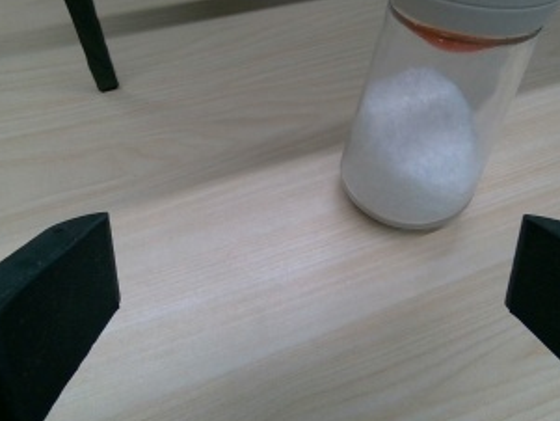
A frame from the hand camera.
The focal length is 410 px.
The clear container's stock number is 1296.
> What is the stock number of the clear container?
1296
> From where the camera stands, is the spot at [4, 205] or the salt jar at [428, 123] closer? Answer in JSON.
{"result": "salt jar at [428, 123]"}
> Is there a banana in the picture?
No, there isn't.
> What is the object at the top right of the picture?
It is a clear jar with a grey lid, partly filled with a white substance.
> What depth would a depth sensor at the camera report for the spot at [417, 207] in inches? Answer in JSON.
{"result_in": 8.4}
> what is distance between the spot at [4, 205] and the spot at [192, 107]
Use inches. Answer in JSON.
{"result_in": 5.2}
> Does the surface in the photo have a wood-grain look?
Yes, it does.
